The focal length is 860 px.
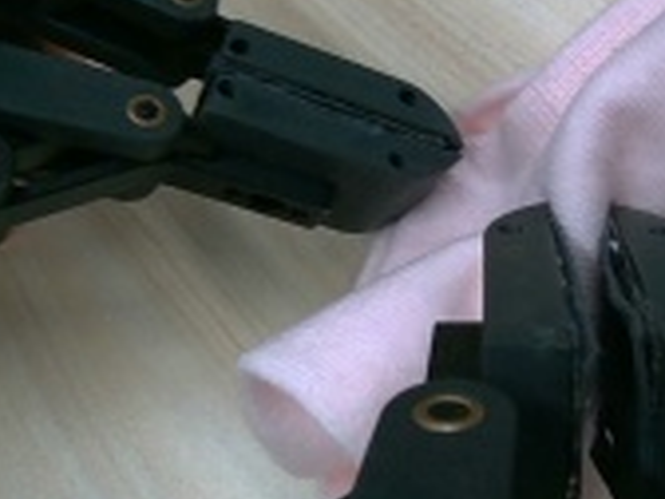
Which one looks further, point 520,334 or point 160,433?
point 160,433

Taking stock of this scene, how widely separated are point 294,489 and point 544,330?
3.68 inches

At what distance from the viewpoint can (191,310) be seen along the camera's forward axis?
175 mm

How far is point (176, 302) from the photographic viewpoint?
0.581 feet

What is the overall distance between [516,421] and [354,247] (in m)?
0.10

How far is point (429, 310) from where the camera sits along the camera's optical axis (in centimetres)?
9.8

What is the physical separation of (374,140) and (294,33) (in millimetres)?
67

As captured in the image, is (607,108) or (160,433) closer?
(607,108)

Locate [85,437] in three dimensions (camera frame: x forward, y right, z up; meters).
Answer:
(0.174, -0.045, -0.035)

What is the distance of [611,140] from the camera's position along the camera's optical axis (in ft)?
0.27

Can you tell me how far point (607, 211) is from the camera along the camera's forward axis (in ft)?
0.28

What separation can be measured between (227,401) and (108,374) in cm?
2.6

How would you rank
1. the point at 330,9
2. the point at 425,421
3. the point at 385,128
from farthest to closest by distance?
the point at 330,9, the point at 385,128, the point at 425,421

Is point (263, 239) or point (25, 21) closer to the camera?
point (25, 21)

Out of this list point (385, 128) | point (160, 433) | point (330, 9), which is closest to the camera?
point (385, 128)

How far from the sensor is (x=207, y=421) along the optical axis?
6.50 inches

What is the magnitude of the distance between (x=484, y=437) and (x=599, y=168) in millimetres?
33

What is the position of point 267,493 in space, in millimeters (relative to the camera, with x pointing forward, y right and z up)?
(156, -10, -42)

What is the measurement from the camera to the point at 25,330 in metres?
0.19

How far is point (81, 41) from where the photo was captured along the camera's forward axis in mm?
139

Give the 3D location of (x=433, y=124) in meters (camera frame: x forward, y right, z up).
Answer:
(0.128, 0.015, 0.019)

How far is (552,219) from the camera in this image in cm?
8.7

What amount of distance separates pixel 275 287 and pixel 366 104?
4.9 cm
